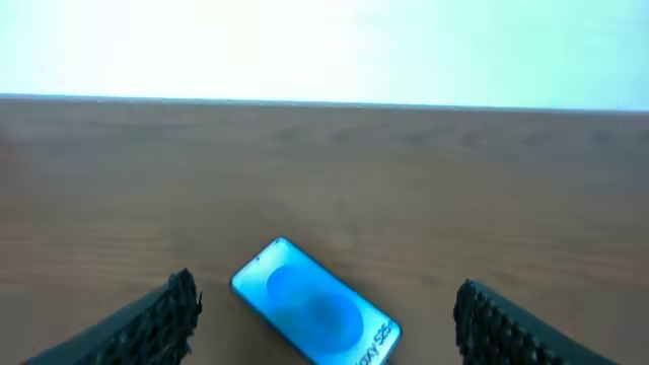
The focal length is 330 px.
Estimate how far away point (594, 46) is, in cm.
53.6
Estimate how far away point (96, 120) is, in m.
0.509
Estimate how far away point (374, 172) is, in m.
0.458
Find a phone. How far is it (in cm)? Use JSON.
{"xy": [326, 318], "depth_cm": 29.6}
